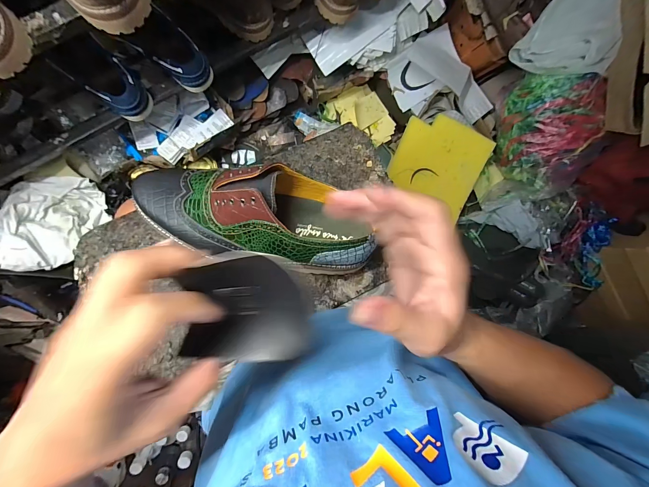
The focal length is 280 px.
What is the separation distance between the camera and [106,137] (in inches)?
25.48

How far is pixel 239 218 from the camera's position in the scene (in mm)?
299

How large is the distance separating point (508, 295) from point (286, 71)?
90.4cm

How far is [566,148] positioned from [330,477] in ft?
2.65

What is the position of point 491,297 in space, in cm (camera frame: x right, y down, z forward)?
(50.0, 16.1, 83.2)

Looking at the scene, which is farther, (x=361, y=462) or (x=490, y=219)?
(x=490, y=219)

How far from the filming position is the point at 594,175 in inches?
27.06

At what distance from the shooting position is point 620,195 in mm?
677

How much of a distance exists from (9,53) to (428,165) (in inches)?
30.30

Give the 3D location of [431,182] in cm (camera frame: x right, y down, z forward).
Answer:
(28.8, -16.4, 74.6)

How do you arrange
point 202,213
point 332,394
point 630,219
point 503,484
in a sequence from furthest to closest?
point 630,219, point 202,213, point 332,394, point 503,484

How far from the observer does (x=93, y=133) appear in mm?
563

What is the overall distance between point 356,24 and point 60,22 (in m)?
0.58

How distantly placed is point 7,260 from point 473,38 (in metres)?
1.22

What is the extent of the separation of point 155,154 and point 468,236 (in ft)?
2.97

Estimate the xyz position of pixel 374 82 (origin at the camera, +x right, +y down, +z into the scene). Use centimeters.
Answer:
(15.1, -48.8, 84.4)

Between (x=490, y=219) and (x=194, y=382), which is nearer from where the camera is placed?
(x=194, y=382)

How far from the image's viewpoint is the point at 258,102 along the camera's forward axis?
0.75 metres

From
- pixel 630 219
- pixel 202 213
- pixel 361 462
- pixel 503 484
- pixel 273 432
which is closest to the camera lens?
pixel 503 484

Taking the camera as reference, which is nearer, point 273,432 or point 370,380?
point 273,432

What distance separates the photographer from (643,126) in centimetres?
50.5

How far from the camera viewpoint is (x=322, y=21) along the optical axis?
618mm

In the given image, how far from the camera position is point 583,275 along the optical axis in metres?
0.80
